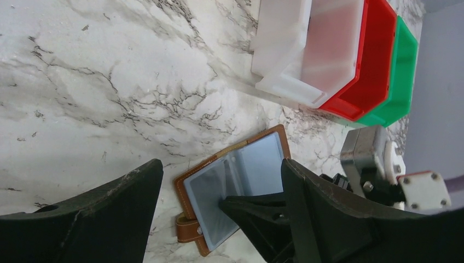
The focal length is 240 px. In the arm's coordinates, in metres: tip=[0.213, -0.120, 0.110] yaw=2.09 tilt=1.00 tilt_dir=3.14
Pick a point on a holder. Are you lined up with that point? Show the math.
Holder: at (235, 175)
Where the gripper would land if lowered straight down: (159, 149)
Offset right in the image ≈ 0.092 m
Offset up in the image ≈ -0.038 m
Image right, in the arm's axes = (cos(yaw), sin(yaw)) = (cos(2.09), sin(2.09)) = (-0.496, 0.868)
Image up, in the arm's axes = (-sin(yaw), cos(yaw)) = (-0.868, -0.496)
Move = offset right × image right + offset up × image up = 0.092 × (-0.496, 0.868) + (-0.038) × (-0.868, -0.496) = (-0.013, 0.099) m
New position = tip + move = (0.213, -0.120) + (-0.013, 0.099) = (0.200, -0.021) m
Distance to move = √((-0.013)² + 0.099²) = 0.100 m
Lined up (within 0.02 m)? 0.100 ≥ 0.02, so no
